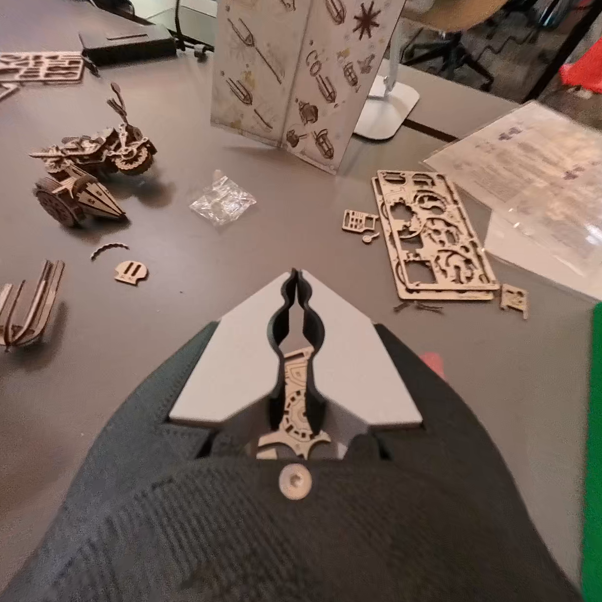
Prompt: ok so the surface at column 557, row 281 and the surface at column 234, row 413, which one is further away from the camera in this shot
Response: That's the surface at column 557, row 281.

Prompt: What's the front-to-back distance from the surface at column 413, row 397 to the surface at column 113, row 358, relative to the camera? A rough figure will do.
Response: Roughly 14 centimeters.

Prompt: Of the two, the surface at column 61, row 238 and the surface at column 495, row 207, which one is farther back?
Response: I think the surface at column 495, row 207.

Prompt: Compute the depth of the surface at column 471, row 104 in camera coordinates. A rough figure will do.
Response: 42 centimeters or so.

